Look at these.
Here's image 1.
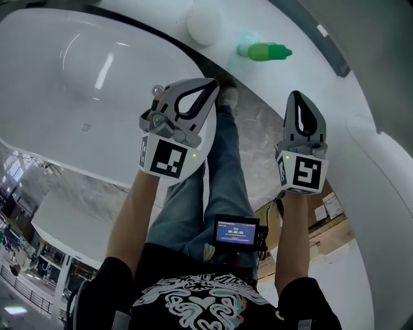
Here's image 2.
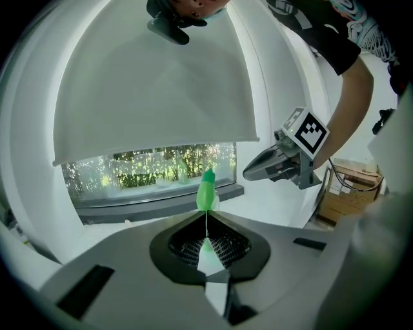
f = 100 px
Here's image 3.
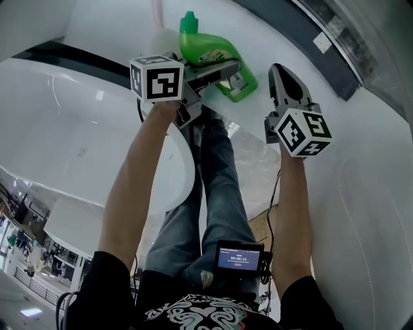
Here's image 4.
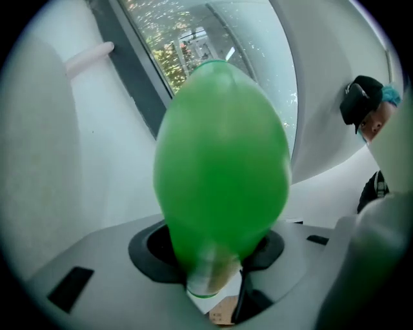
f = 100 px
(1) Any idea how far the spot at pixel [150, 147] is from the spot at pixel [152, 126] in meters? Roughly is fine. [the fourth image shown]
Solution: about 0.04 m
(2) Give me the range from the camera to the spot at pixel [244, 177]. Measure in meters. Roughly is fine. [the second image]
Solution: about 0.22 m
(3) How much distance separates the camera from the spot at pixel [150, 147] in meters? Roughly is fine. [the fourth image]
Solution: about 0.16 m
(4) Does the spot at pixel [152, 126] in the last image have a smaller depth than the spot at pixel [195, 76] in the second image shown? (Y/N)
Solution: Y
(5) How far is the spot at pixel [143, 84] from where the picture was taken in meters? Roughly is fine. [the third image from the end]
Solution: about 0.21 m
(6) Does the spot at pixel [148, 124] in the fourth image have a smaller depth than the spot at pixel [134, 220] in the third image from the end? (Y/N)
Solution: Y
